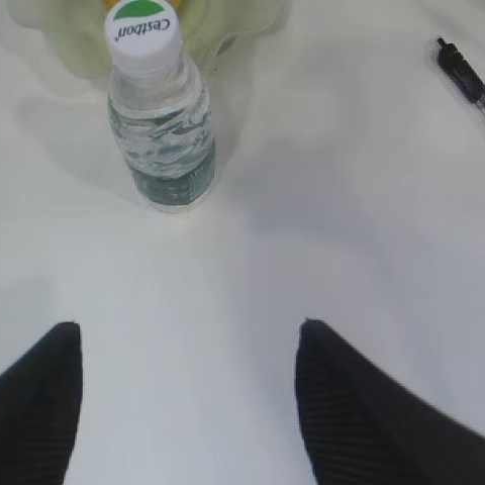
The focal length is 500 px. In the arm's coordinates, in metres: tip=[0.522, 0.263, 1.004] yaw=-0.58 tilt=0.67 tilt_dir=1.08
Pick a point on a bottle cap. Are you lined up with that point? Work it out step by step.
Bottle cap: at (141, 27)
Where the gripper would land if lowered vertically: (204, 370)
Offset right in the picture ≈ -0.023 m
Offset up in the picture ≈ 0.133 m
Picture right, in the arm's axes = (cos(yaw), sin(yaw)) = (cos(-0.58), sin(-0.58)) = (0.836, -0.548)
Picture up, in the arm's axes = (-sin(yaw), cos(yaw)) = (0.548, 0.836)
Move = offset right × picture right + offset up × picture up = -0.023 × (0.836, -0.548) + 0.133 × (0.548, 0.836) = (0.054, 0.124) m
New position = tip + move = (0.522, 0.263) + (0.054, 0.124) = (0.576, 0.387) m
Distance to move = √(0.054² + 0.124²) = 0.135 m
Lined up (within 0.02 m)? 0.135 ≥ 0.02, so no
